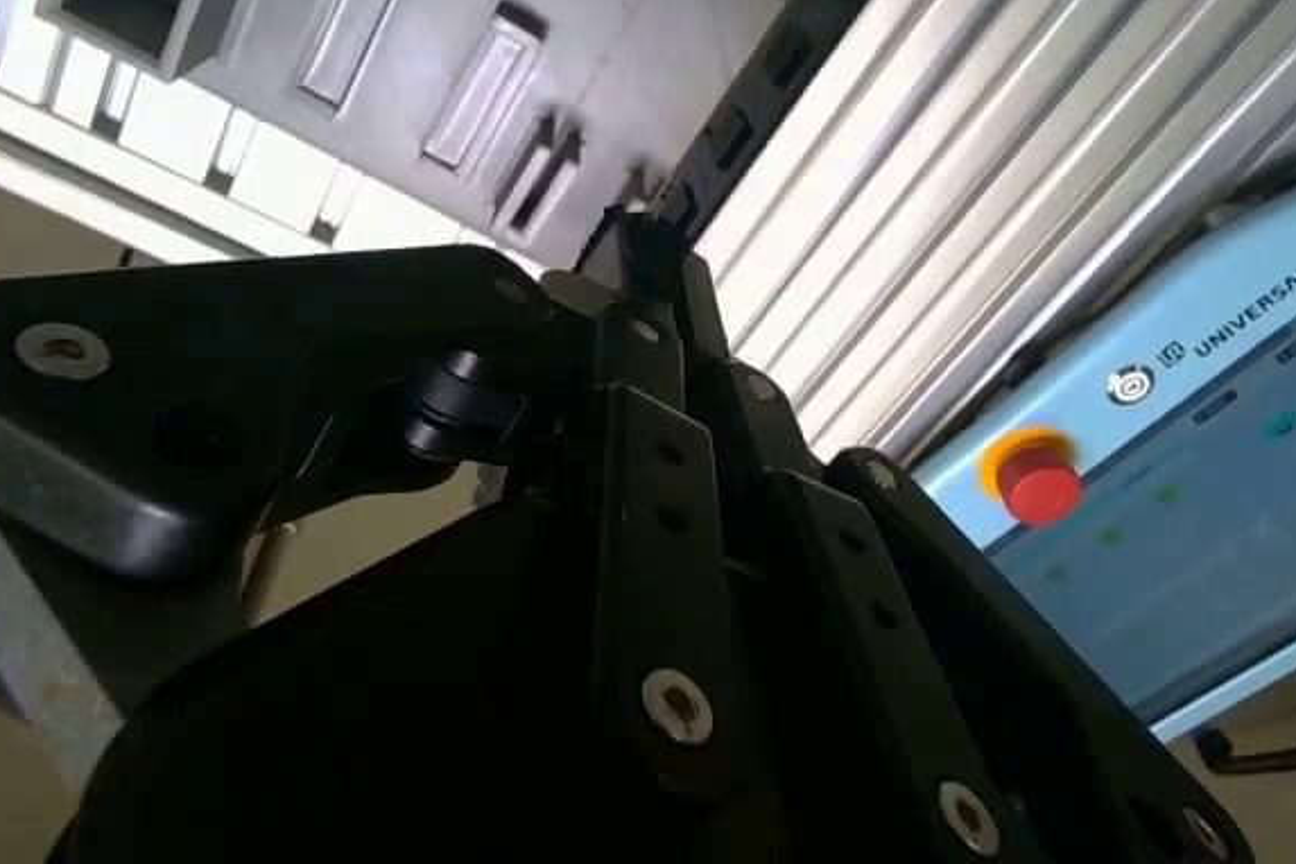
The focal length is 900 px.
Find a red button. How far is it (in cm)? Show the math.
Position in the image: (1041, 489)
Endpoints: (1019, 451), (1059, 519)
Size in the image = √((1059 − 1019)² + (519 − 451)²) = 79 px
Physical size ≈ 2.9 cm
Depth = focal length × physical size ÷ size in the image = 900 × 2.9 ÷ 79 = 33.0 cm
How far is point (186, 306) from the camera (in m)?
0.082
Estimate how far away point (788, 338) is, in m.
0.358
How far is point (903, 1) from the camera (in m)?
0.293
